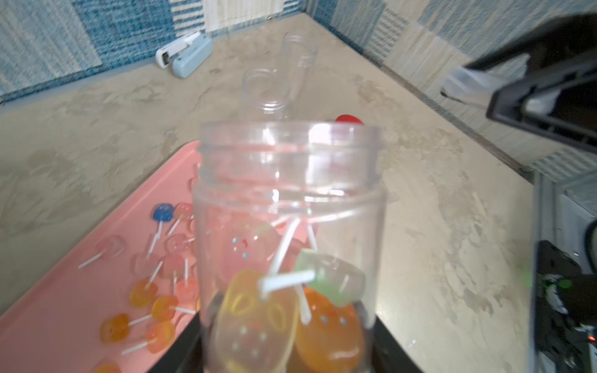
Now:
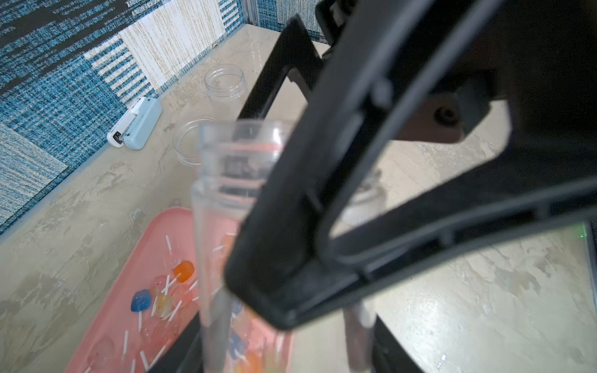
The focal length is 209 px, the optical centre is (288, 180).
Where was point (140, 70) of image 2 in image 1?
[201, 6]
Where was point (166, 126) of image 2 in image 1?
[212, 69]
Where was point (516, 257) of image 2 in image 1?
[481, 285]
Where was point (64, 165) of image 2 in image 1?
[99, 61]
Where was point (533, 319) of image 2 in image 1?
[484, 333]
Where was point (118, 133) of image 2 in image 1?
[166, 54]
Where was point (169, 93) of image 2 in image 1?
[220, 40]
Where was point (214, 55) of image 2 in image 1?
[268, 26]
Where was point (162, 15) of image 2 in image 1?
out of view
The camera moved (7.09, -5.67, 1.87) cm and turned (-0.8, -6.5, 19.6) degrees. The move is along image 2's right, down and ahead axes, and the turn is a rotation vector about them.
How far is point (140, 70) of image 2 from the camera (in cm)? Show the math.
In image 1: (201, 6)
Lens distortion: small, but non-square pixels can throw off triangulation
Depth by eye ≈ 42.2 cm
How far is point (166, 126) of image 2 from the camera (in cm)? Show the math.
In image 1: (212, 69)
Lens distortion: small, but non-square pixels can throw off triangulation
Depth by eye ≈ 39.3 cm
